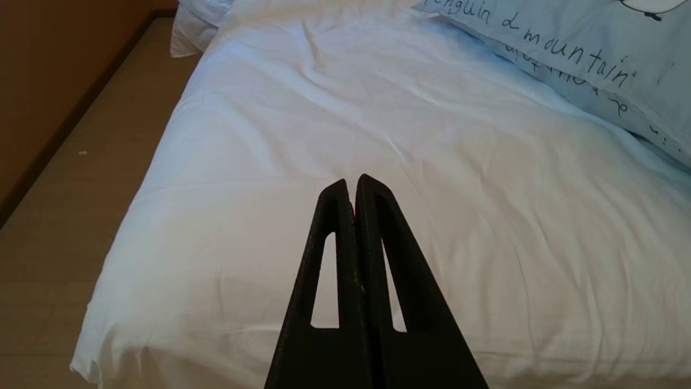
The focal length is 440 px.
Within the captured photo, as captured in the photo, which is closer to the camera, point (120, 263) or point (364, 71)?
point (120, 263)

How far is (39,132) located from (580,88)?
4.999 ft

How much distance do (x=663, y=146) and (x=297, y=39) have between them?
49.3cm

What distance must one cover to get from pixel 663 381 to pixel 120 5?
229.5 centimetres

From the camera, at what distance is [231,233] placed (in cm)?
38.8

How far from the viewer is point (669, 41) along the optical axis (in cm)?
44.3

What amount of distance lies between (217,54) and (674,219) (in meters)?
0.607

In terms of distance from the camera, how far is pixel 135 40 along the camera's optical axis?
2049 mm

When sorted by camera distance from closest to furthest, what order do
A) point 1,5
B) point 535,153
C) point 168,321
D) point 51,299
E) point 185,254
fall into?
point 168,321 → point 185,254 → point 535,153 → point 51,299 → point 1,5

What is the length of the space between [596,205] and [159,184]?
424 millimetres

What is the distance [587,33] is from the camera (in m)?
0.510

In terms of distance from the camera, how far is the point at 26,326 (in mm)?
957

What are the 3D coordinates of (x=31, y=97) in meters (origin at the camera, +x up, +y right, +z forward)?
(0.311, -1.002, 1.333)

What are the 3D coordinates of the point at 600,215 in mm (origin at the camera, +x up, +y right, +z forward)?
(-20, 228, 410)

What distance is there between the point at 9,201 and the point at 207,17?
2.584ft

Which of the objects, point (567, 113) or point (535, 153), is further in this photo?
point (567, 113)

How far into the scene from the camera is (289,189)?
1.393 feet

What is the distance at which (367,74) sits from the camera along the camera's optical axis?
0.607m

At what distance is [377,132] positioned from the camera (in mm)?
501

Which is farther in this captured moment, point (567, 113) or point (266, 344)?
point (567, 113)

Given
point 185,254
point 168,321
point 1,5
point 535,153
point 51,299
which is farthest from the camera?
point 1,5

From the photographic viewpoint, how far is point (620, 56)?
475 millimetres

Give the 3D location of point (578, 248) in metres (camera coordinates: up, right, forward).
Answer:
(-0.046, 0.196, 0.385)
